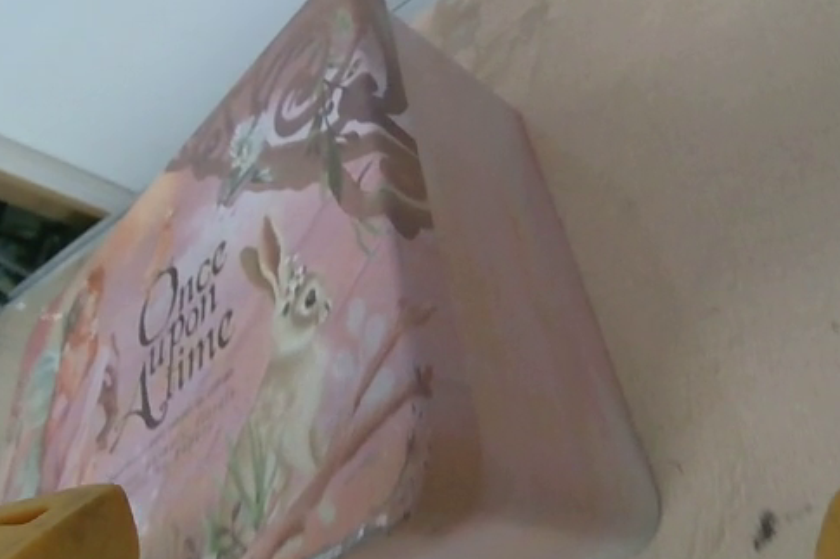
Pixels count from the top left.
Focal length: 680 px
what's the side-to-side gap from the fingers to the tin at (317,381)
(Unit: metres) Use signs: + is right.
-0.033
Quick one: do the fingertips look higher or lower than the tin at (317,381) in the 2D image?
lower
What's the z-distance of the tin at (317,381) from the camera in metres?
0.143
